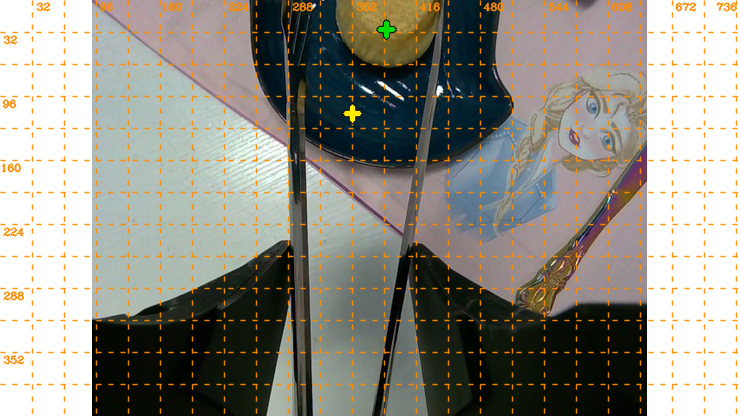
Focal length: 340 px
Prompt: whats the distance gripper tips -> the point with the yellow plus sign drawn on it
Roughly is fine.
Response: 94 millimetres

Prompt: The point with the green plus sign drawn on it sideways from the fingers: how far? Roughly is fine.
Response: 18 millimetres right

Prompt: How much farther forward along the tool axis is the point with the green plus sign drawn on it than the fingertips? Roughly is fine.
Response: 114 millimetres

